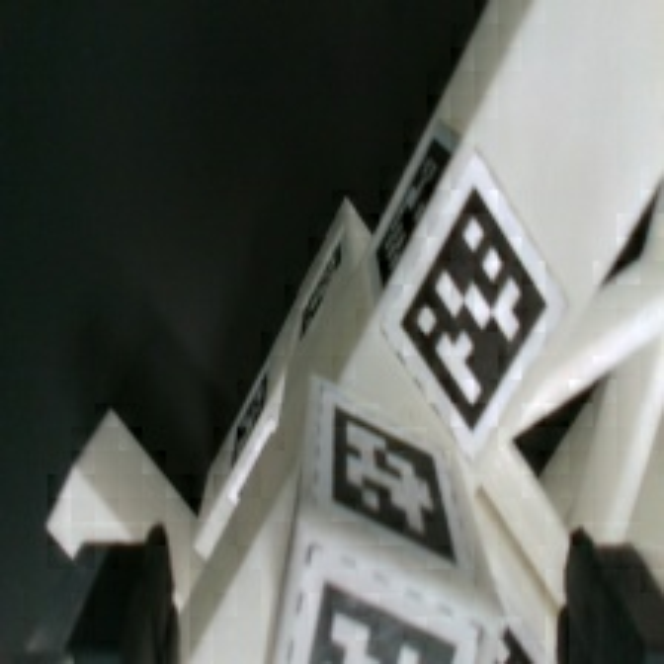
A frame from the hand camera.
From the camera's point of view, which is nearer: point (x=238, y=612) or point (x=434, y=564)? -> Point (x=434, y=564).
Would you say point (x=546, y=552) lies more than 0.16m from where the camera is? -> No.
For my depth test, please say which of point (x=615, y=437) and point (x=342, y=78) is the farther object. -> Point (x=342, y=78).
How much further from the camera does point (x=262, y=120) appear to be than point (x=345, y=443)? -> 0.101m.
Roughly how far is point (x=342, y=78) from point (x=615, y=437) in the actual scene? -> 0.115m.
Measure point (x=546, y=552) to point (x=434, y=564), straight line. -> 0.052m.
